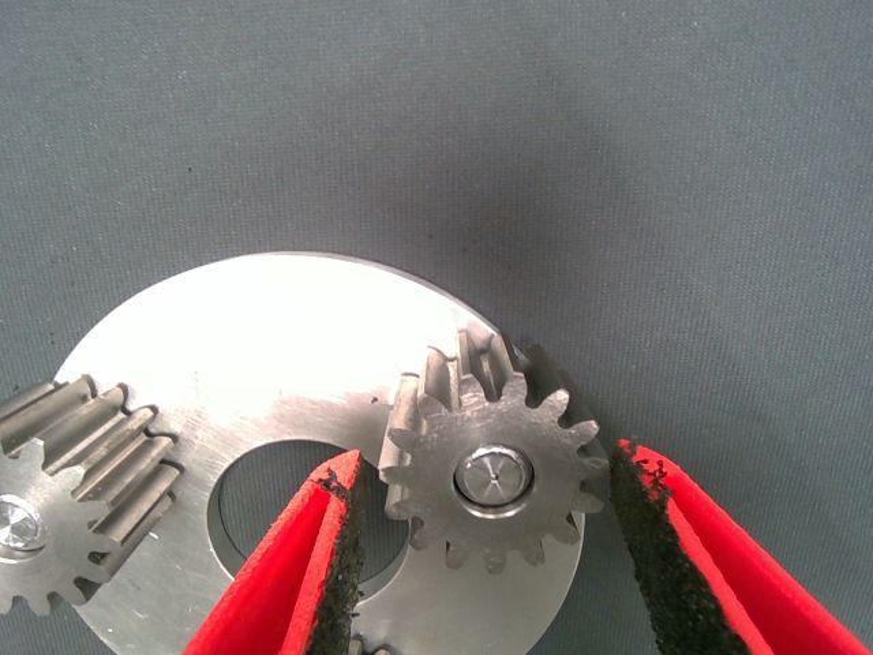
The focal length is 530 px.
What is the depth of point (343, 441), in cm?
12.0
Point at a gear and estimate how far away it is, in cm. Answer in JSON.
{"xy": [86, 481], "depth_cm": 9.7}
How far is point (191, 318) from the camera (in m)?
0.113
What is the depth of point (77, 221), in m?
0.114
